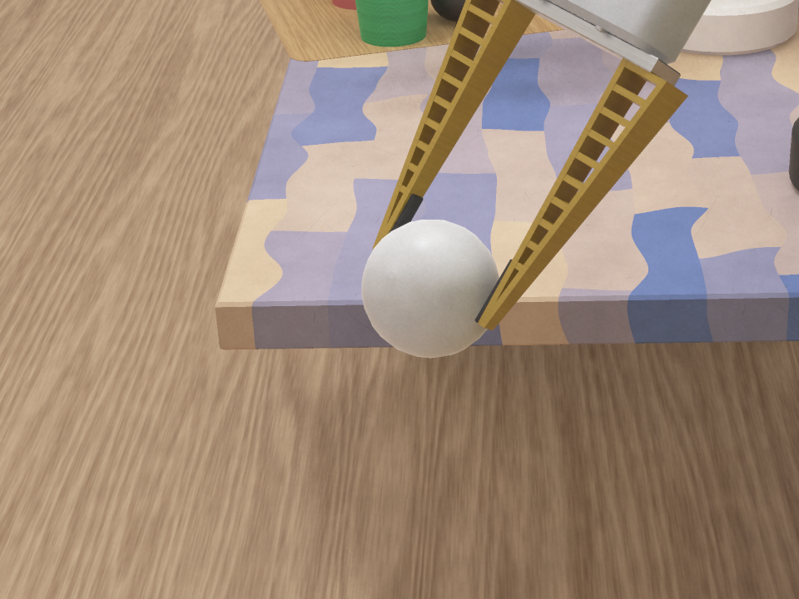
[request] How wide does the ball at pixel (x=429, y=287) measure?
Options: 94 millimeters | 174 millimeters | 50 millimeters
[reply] 50 millimeters
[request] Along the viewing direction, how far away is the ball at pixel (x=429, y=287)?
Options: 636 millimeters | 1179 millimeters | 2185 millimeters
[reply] 636 millimeters
